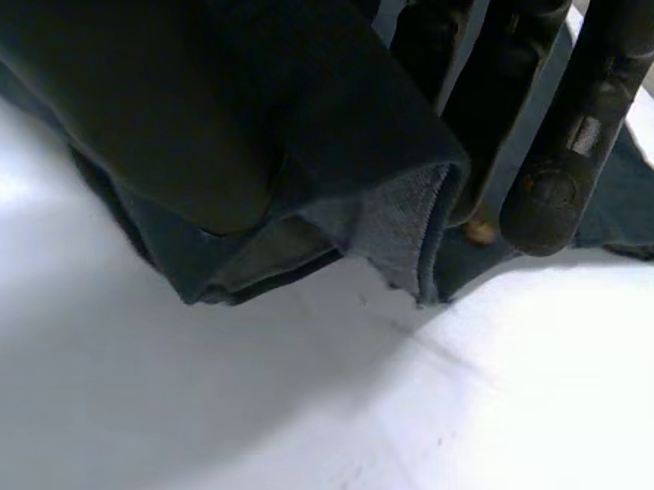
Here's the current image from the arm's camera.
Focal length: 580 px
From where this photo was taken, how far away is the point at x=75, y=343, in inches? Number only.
5.4
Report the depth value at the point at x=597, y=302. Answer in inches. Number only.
10.7
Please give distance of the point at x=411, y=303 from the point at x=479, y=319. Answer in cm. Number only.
3.3
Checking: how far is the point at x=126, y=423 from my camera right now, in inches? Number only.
5.3
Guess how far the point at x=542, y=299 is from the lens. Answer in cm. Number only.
24.8
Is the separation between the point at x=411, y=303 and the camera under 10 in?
yes
